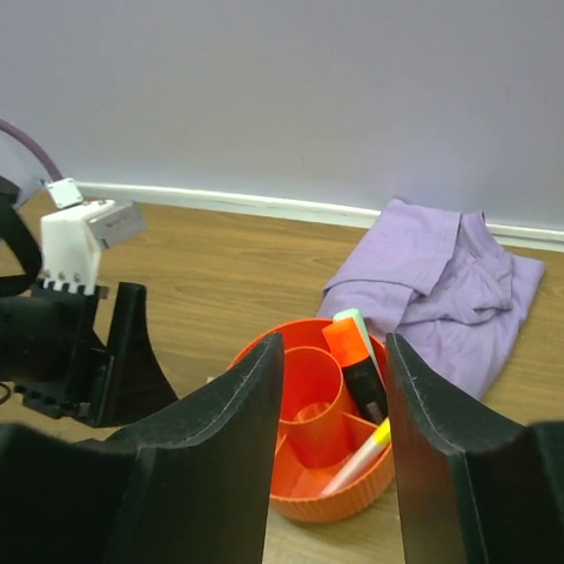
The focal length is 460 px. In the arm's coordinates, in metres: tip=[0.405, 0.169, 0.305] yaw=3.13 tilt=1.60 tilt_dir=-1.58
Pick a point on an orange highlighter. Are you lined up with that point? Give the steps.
Orange highlighter: pixel (349, 343)
Going straight down, the gripper lands at: (389, 548)
Offset right in the image ≈ -0.016 m
Offset up in the image ≈ 0.116 m
Image right, in the arm's axes = (cos(yaw), sin(yaw)) = (cos(3.13), sin(3.13)) = (-1.000, 0.012)
Image up, in the arm's axes = (-sin(yaw), cos(yaw)) = (-0.012, -1.000)
Move = offset right × image right + offset up × image up = -0.016 × (-1.000, 0.012) + 0.116 × (-0.012, -1.000) = (0.015, -0.116) m
New position = tip + move = (0.405, 0.169) + (0.015, -0.116) = (0.420, 0.053) m
Length of the move = √(0.015² + (-0.116)²) = 0.117 m
Lined up (within 0.02 m)? 0.117 ≥ 0.02, so no
